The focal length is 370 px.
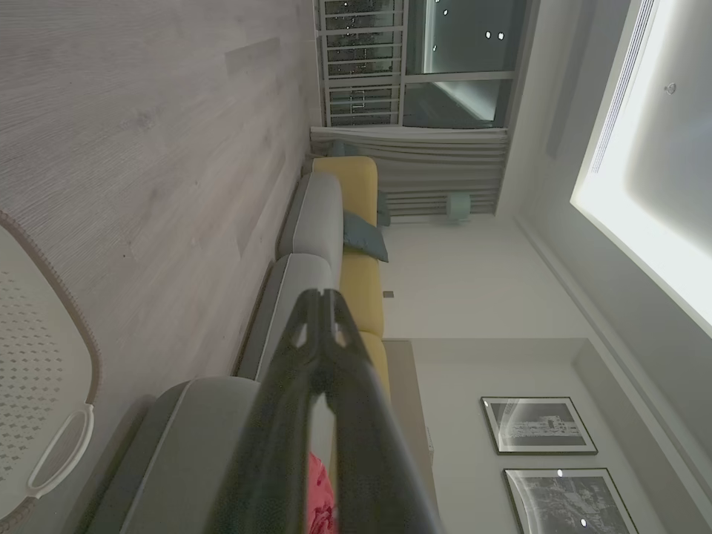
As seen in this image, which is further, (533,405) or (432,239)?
(432,239)

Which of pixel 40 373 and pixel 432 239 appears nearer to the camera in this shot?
pixel 40 373

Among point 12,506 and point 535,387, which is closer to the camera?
point 12,506

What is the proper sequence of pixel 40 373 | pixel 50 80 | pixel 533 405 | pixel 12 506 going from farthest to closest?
pixel 533 405, pixel 50 80, pixel 40 373, pixel 12 506

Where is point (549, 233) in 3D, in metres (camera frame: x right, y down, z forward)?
(2.102, -0.367, 4.069)

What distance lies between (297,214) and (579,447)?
8.220 feet

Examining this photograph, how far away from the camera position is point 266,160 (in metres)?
1.978

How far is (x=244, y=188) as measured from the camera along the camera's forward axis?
1.586m

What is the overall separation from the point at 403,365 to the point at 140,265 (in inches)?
85.14

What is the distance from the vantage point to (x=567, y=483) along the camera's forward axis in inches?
91.24

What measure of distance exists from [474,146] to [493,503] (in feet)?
11.042

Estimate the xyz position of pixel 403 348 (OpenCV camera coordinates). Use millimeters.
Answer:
(345, 616, 2783)

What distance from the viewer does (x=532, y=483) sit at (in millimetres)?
2326

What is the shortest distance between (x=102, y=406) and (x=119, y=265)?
28.1 cm

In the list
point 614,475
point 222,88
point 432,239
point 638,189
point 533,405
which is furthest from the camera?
point 432,239

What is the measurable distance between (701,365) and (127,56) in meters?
3.275

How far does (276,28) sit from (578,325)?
3181mm

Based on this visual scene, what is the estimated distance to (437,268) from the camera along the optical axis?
3.606 m

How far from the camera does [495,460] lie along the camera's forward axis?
246.8cm

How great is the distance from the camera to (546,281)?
3529 mm

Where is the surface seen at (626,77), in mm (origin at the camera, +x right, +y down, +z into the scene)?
(2207, -1551, 2958)

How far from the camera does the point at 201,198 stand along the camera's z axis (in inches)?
44.63

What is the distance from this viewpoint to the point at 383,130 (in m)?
4.015
